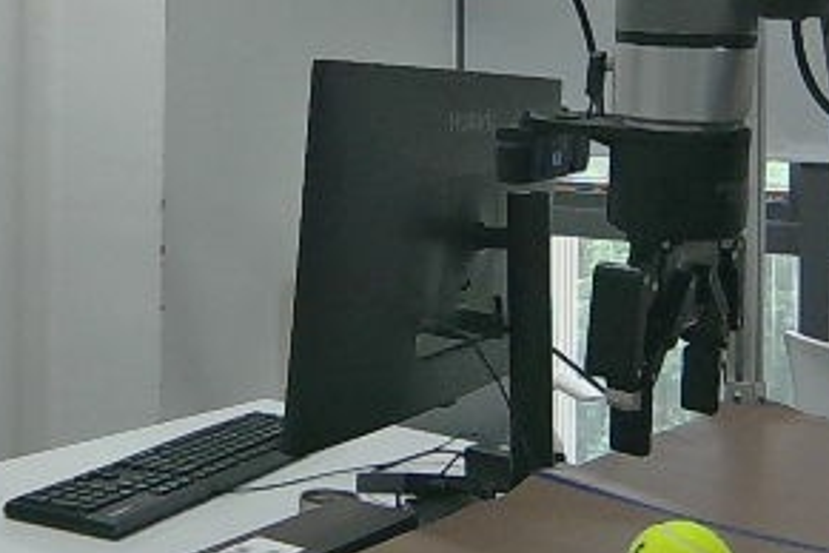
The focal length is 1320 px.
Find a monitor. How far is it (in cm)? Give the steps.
Pixel: (411, 306)
Edge pixels: (418, 416), (438, 69)
Span in the image = √((438 - 418)² + (416 - 69)²) = 348 px
True span ≈ 31.9 cm
Depth = focal length × true span / span in the image = 1320 × 31.9 / 348 = 121.0 cm
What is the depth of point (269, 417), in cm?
166.7
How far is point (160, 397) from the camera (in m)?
2.433
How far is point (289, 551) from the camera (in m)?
1.028
